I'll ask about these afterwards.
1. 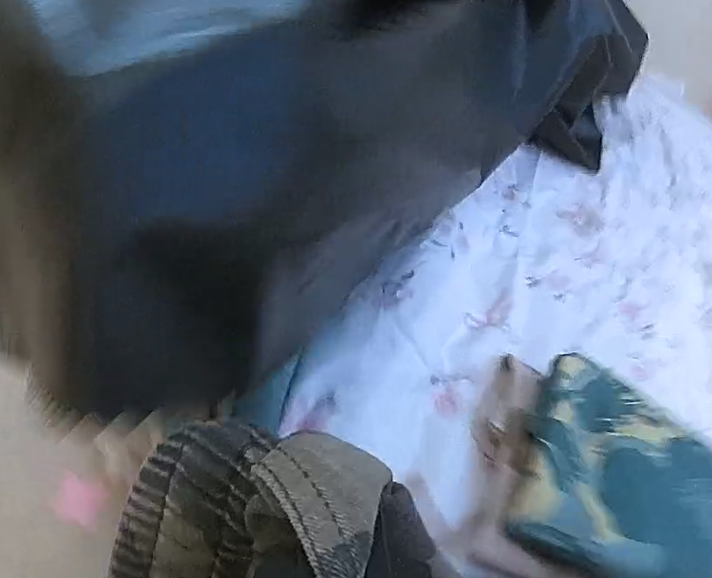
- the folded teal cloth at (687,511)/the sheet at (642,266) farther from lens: the sheet
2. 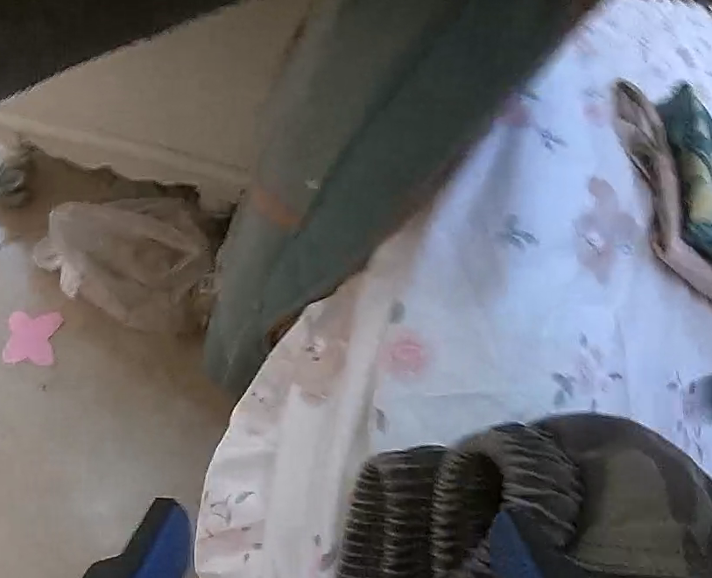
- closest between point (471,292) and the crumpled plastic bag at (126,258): point (471,292)
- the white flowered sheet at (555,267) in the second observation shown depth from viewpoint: 0.23 m
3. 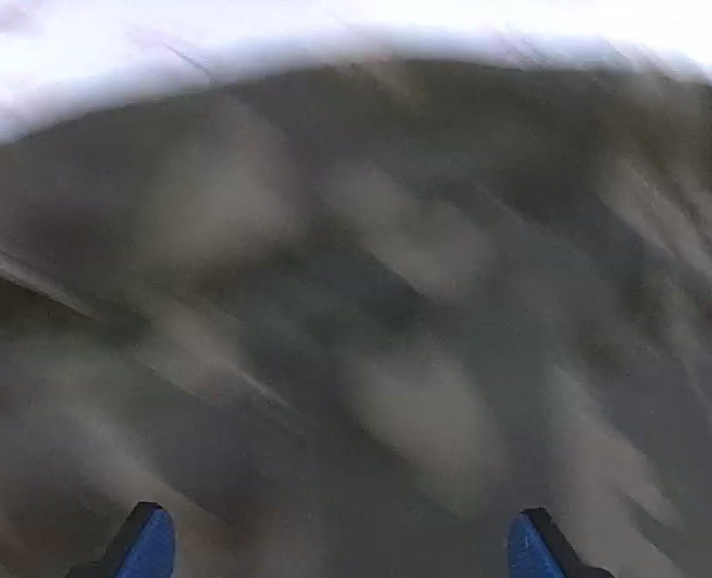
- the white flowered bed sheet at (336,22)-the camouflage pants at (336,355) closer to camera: the camouflage pants
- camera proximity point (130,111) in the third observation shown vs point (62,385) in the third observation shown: point (62,385) in the third observation shown
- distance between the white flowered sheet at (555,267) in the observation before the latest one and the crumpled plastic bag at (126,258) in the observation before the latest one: 0.47 m
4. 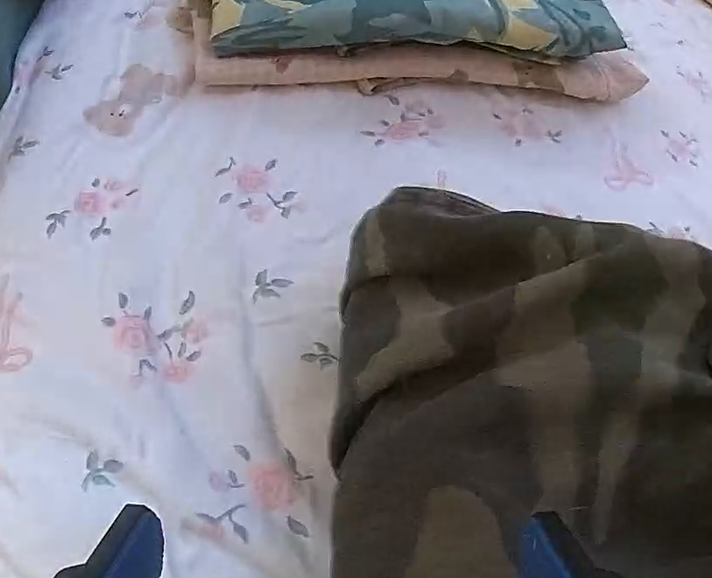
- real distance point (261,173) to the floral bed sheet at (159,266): 0.08 m
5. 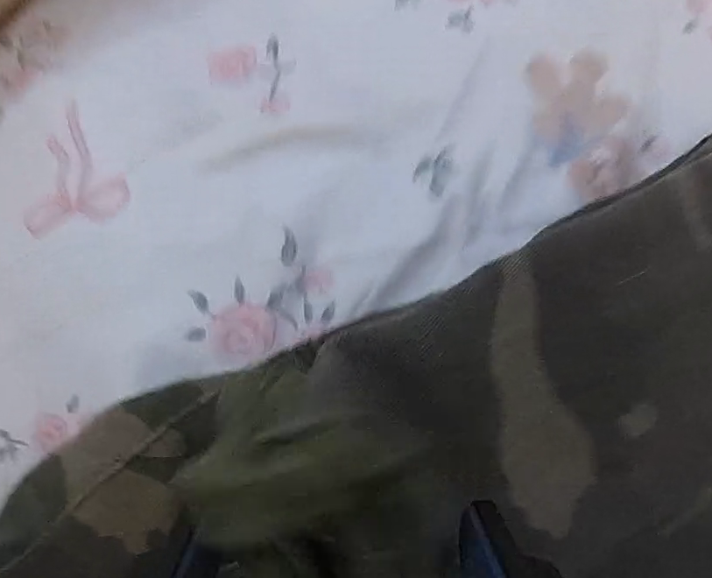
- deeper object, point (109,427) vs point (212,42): point (212,42)
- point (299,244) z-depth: 0.19 m
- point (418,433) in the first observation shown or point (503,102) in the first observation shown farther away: point (503,102) in the first observation shown
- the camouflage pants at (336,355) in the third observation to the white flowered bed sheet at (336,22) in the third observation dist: 0.17 m
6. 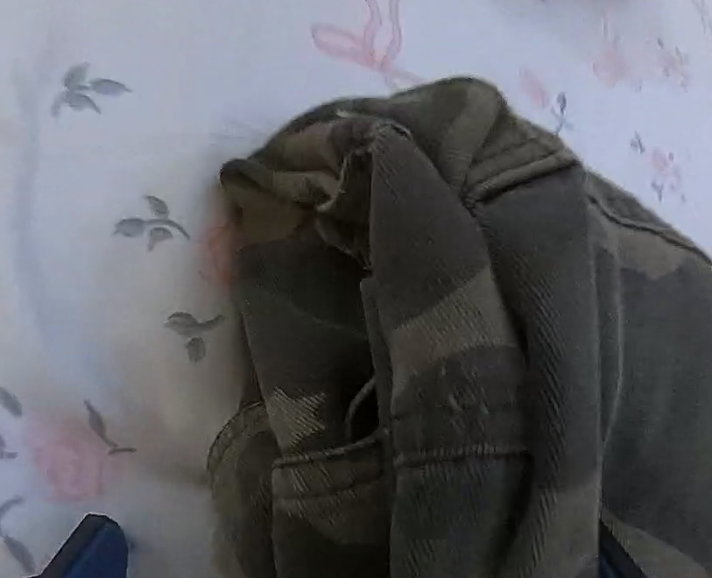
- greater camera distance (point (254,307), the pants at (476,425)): point (254,307)
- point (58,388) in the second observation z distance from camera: 0.54 m
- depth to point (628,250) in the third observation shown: 0.21 m
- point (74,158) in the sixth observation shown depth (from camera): 0.13 m
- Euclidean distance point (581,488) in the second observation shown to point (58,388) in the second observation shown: 0.57 m
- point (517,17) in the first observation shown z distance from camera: 0.49 m
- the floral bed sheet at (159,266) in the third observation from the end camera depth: 0.25 m
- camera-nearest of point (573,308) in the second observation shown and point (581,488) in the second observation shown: point (581,488) in the second observation shown
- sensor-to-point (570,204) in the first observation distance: 0.56 m
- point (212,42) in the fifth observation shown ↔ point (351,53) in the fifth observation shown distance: 0.06 m
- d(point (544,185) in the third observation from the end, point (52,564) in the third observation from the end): 0.34 m
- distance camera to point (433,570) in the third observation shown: 0.16 m
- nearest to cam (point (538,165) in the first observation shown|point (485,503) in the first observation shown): point (485,503) in the first observation shown
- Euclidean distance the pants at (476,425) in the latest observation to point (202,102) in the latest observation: 0.12 m
